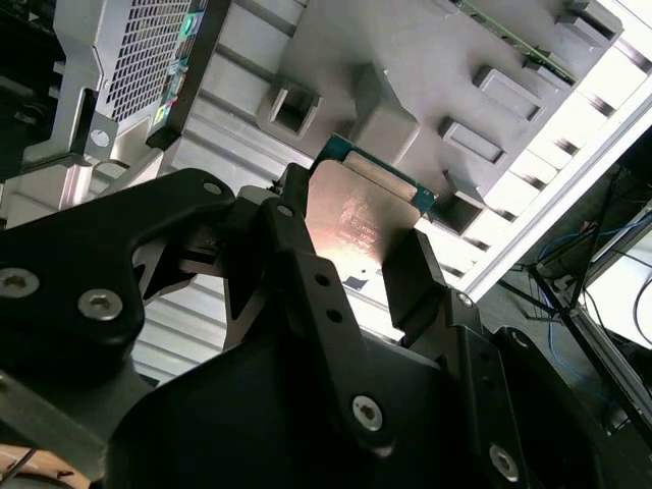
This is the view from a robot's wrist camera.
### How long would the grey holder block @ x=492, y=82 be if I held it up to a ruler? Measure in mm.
60 mm

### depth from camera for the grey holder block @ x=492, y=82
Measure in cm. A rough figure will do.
31 cm

